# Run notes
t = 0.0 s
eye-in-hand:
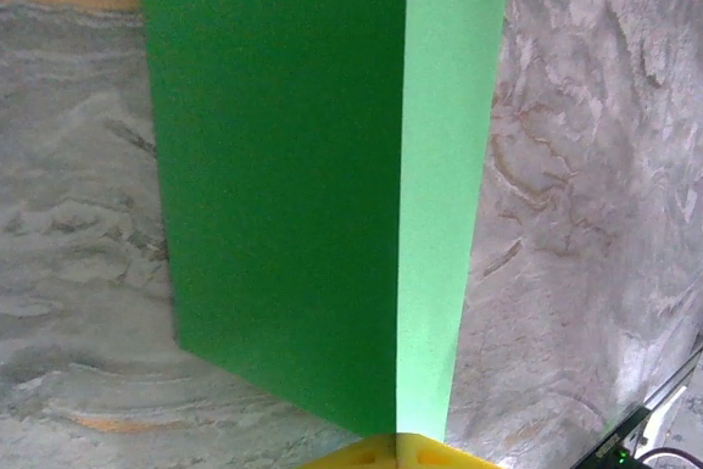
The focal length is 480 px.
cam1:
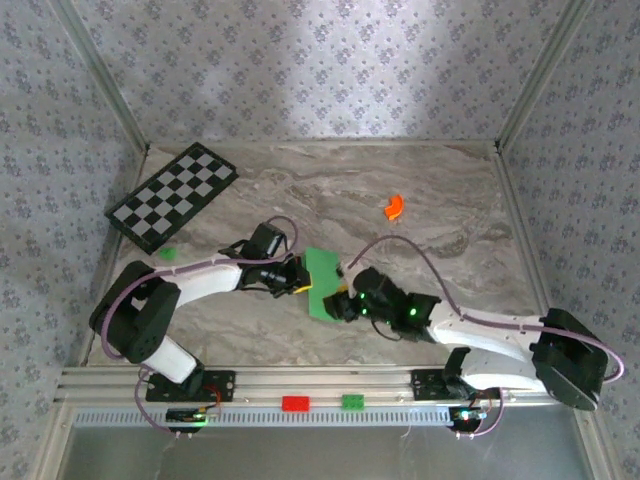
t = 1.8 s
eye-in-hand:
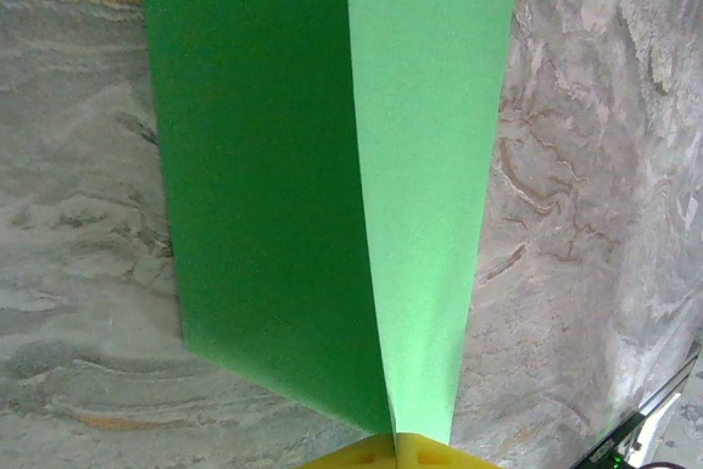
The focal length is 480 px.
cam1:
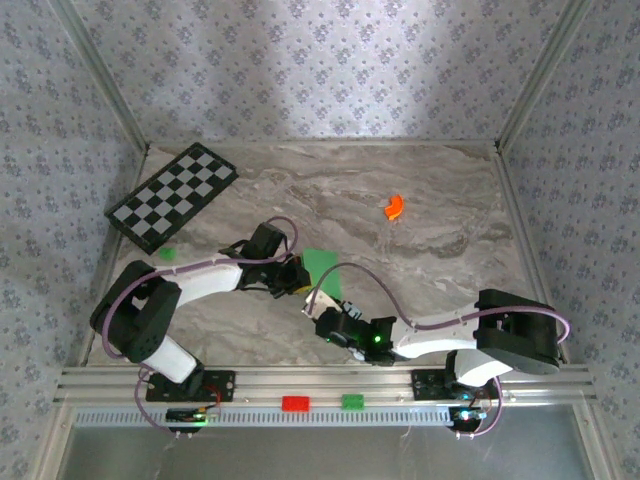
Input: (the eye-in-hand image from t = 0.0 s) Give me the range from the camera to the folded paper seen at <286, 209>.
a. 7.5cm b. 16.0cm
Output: a
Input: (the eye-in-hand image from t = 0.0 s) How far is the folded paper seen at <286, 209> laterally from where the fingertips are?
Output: Left 1.7cm
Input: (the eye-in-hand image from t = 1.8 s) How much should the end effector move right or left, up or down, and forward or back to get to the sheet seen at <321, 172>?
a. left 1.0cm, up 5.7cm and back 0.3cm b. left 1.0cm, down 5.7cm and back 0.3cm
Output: a
